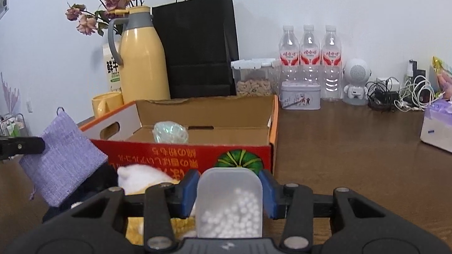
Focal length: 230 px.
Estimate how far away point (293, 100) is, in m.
0.594
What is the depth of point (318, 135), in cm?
43.4
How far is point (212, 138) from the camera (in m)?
0.454
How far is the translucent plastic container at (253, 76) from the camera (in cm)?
62.8
